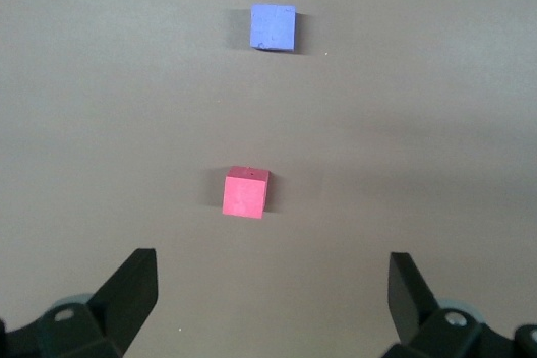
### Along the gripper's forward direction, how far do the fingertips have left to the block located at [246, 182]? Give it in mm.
415 mm

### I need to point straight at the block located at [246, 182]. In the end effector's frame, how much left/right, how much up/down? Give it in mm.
left 67 mm, down 59 mm

